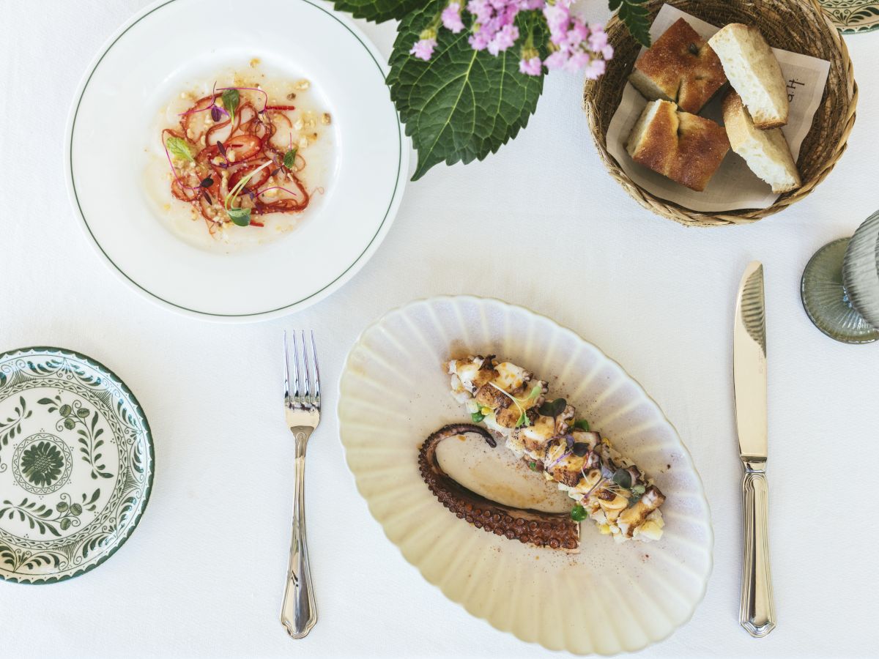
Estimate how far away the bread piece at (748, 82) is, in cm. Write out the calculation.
Edge pixels: (729, 23), (783, 126)
Actual size across the view ≈ 6.9 cm
Size in the image = √((783 - 729)² + (126 - 23)²) = 116 px
Focal length ≈ 1000 px
Distance = focal length × actual size / size in the image = 1000 × 6.9 / 116 = 59.5 cm
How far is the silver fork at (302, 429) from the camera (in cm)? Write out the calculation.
Edge pixels: (302, 330), (298, 638)
Actual size across the view ≈ 20.2 cm
Size in the image = √((302 - 298)² + (638 - 330)²) = 308 px
Distance = focal length × actual size / size in the image = 1000 × 20.2 / 308 = 65.6 cm
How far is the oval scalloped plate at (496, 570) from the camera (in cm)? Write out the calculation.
Edge pixels: (354, 342), (693, 613)
Actual size across the view ≈ 28.3 cm
Size in the image = √((693 - 354)² + (613 - 342)²) = 434 px
Distance = focal length × actual size / size in the image = 1000 × 28.3 / 434 = 65.2 cm
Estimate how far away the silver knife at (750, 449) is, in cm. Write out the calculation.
Edge pixels: (748, 267), (757, 637)
Actual size across the view ≈ 24.5 cm
Size in the image = √((757 - 748)² + (637 - 267)²) = 370 px
Distance = focal length × actual size / size in the image = 1000 × 24.5 / 370 = 66.2 cm
